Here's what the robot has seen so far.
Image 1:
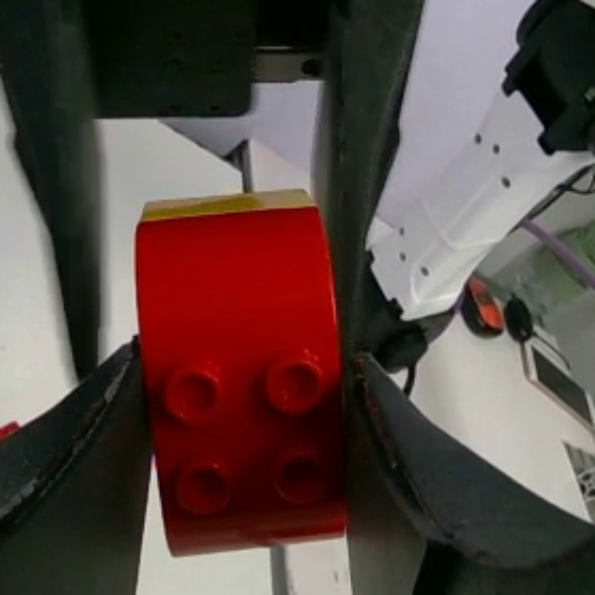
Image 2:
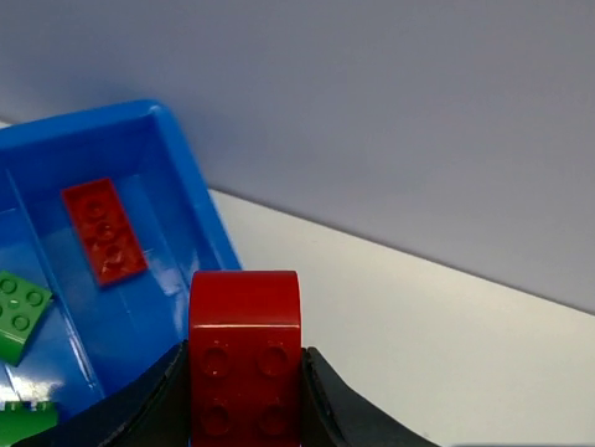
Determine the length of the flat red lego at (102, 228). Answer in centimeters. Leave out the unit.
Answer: 6.6
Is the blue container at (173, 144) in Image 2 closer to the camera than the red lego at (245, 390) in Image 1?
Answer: No.
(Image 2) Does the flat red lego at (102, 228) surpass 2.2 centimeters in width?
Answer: Yes.
